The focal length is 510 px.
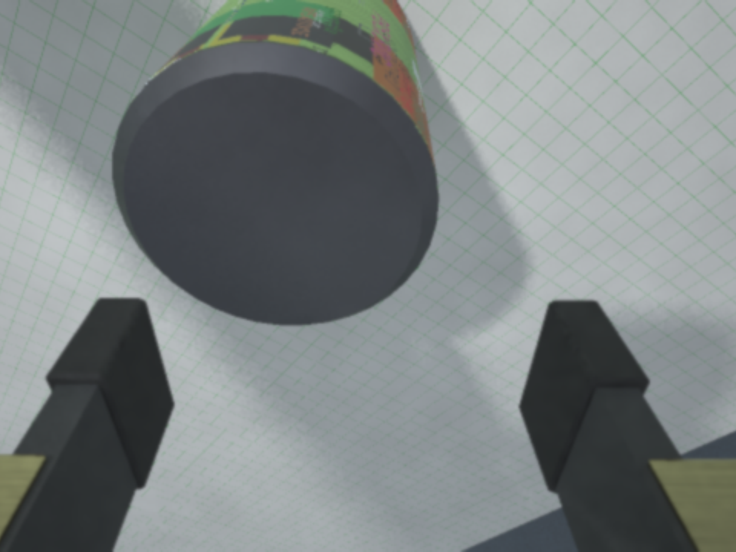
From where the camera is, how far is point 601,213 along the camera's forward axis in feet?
0.788

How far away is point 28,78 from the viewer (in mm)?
201

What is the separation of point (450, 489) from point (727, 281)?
25.0 cm

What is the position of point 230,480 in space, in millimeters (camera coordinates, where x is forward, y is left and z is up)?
(410, 113, -167)

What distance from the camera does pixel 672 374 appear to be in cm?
31.3

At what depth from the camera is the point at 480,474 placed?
39.3 centimetres

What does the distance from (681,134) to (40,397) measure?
404 mm

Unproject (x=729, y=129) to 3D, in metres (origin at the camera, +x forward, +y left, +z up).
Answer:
(0.213, -0.146, 0.059)

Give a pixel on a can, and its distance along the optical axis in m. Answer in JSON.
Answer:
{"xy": [284, 161], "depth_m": 0.103}

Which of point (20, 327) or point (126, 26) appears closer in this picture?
point (126, 26)

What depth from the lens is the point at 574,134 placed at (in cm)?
21.5

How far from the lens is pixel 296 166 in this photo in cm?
10.4

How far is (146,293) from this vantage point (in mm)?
277

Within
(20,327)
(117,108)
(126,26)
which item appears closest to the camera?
(126,26)

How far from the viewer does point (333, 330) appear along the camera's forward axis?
0.963 ft

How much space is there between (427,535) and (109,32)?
0.455 meters

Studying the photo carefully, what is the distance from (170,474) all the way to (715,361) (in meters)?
0.392

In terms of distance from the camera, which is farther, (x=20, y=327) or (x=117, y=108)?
(x=20, y=327)
